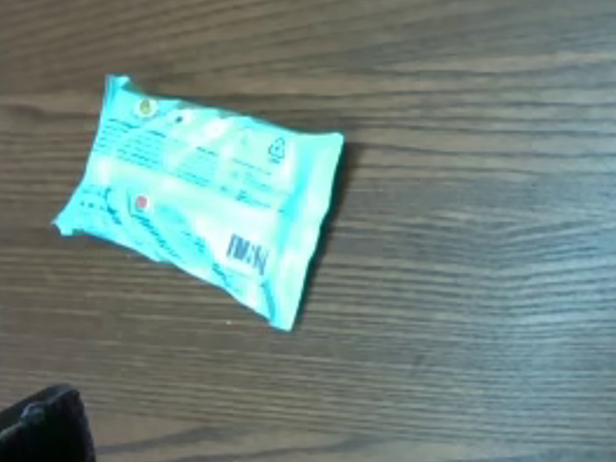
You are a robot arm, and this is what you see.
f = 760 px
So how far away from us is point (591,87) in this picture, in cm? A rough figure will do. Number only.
30
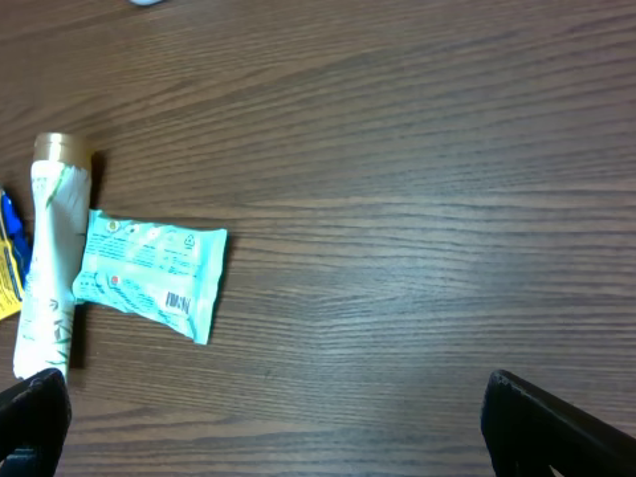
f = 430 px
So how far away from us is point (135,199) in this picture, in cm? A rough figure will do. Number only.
37
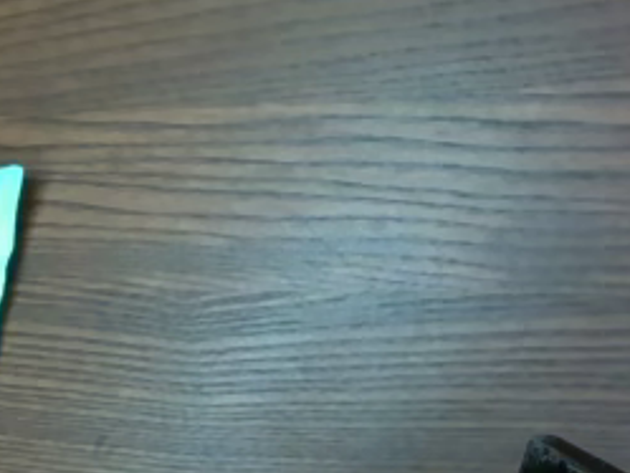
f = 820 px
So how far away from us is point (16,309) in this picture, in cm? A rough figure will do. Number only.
32
